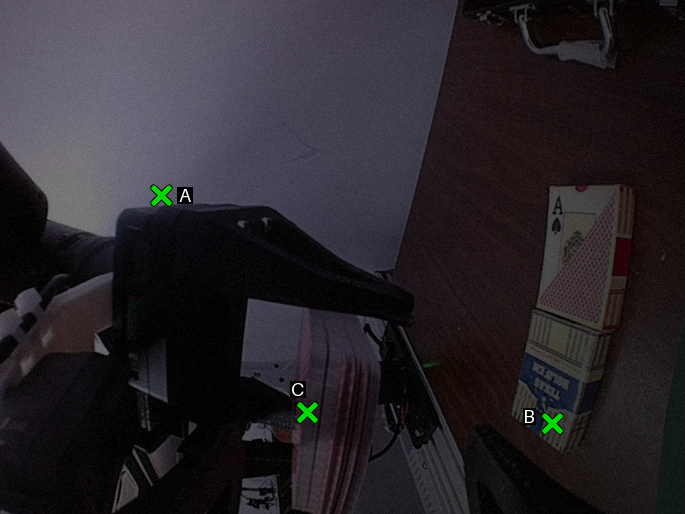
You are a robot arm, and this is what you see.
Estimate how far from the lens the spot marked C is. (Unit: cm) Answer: Approximately 8.7 centimetres.
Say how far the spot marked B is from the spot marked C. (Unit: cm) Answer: Approximately 21.5 centimetres.
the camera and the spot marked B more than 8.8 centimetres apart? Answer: Yes.
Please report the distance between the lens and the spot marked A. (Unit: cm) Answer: Approximately 51.5 centimetres.
